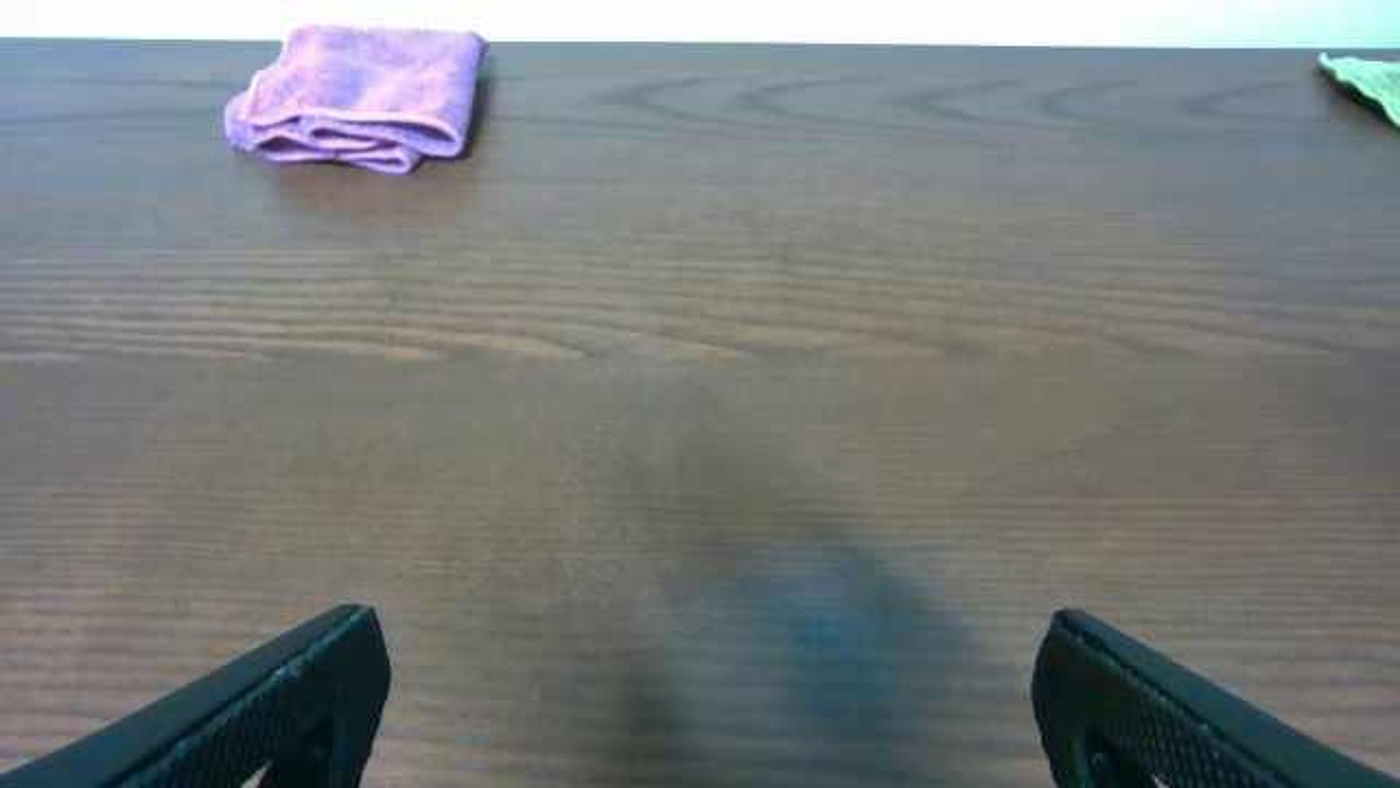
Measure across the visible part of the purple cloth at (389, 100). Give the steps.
Real size ≈ 12.7 cm
Endpoints: (244, 93), (471, 104)
Size in the image = √((471 - 244)² + (104 - 93)²) = 227 px
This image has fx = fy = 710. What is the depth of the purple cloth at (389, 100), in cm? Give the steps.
Distance from the camera = focal length × real size / size in the image = 710 × 12.7 / 227 = 39.7 cm
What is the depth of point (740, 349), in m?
0.317
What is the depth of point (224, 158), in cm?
42.1
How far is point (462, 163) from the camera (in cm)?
42.2
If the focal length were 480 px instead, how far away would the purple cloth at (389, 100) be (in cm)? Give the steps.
Distance from the camera = focal length × real size / size in the image = 480 × 12.7 / 227 = 26.9 cm
